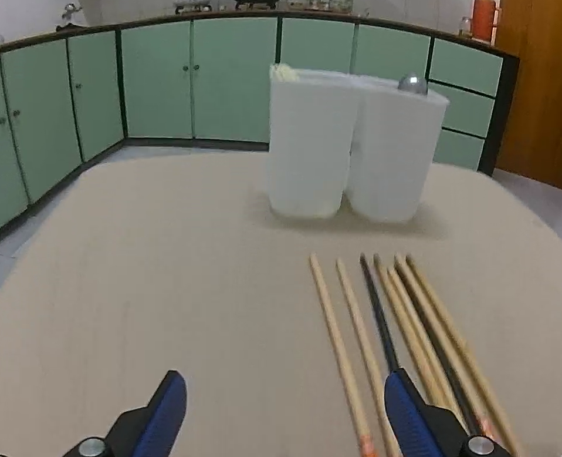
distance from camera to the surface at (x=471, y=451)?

6.2 cm

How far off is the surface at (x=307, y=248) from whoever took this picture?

28.1 cm

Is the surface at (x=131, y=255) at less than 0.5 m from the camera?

Yes

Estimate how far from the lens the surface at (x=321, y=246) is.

28.5 cm

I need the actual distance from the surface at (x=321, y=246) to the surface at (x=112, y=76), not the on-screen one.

202.8 cm

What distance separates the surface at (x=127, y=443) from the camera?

7.0 cm

